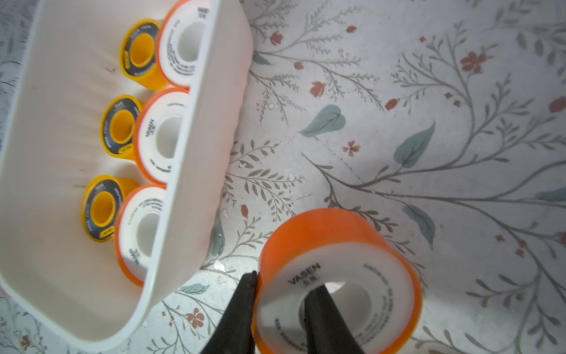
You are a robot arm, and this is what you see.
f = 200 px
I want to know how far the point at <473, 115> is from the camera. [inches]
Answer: Around 4.8 inches.
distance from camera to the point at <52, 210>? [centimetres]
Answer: Its depth is about 17.1 centimetres.
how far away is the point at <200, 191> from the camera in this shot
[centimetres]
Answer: It's about 12.6 centimetres away.
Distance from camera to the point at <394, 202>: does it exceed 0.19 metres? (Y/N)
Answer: N.
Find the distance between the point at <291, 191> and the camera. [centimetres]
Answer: It's roughly 15.1 centimetres from the lens.
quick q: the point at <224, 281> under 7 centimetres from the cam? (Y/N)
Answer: N.
